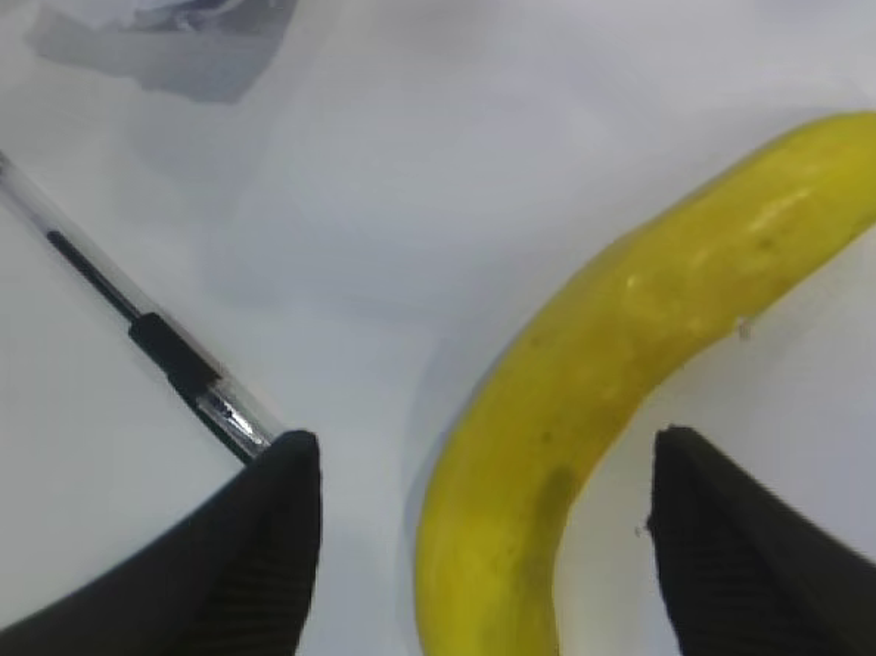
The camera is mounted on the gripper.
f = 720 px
Fingers closer to the banana at pixel (x=705, y=266) or the pen at pixel (x=211, y=394)?
=> the banana
